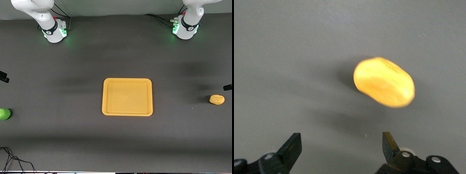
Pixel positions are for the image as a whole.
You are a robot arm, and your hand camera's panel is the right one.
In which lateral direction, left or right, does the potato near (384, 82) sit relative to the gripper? right
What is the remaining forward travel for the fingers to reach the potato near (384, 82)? 1.4 inches
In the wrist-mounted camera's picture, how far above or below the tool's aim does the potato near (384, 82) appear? up: 2.6 inches
